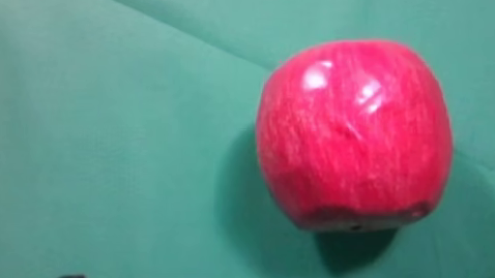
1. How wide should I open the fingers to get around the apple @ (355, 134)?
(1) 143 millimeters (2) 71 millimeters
2
